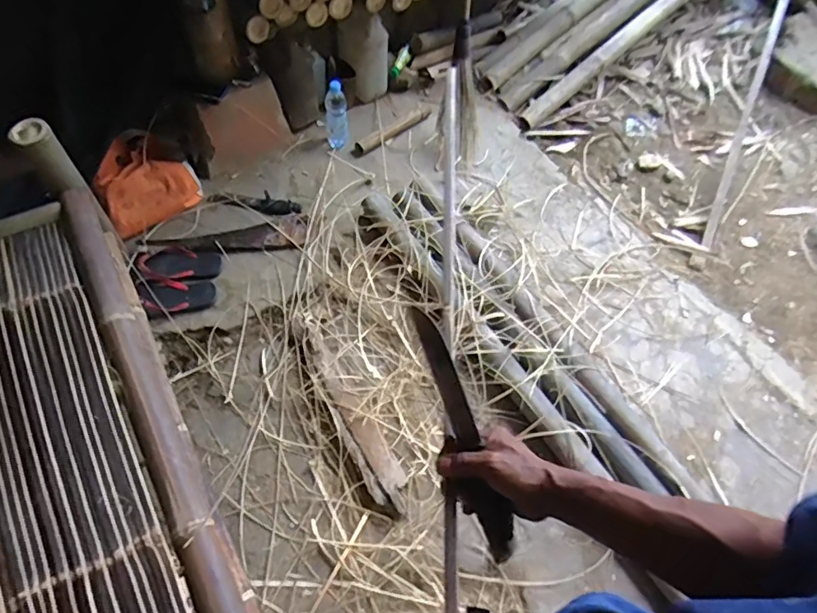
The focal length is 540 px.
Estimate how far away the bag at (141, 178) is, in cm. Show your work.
Endpoints: (118, 135), (166, 220)
Real span: about 28.7 cm
Apparent span = sqrt((166 - 118)^2 + (220 - 135)^2) = 98 px
Depth = focal length * real span / apparent span = 540 * 28.7 / 98 = 158.1 cm
